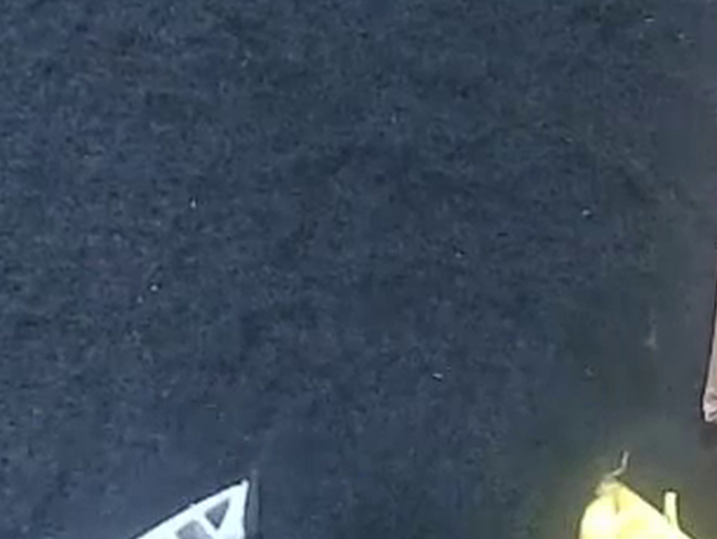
Checking: how far is point (43, 140) from my camera right now (millimetres)? Format: JSON
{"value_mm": 190}

Tell me how far into the scene point (144, 227) sits, measured from the camera. (Unit: millimetres) Format: JSON
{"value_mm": 186}

What distance separates point (544, 351) from the camera (millimetres)? Format: JSON
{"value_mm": 191}

Estimate the distance from the camera to point (118, 224). (Unit: millimetres) Format: JSON
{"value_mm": 186}

How far away from the viewer does point (595, 196) sit (millimetres)? Format: JSON
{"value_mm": 209}

Is point (447, 366) at less than 290 mm from the camera? Format: JSON
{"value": true}

What's the z-distance of point (139, 24) from the camera (millimetres)? Format: JSON
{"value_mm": 204}

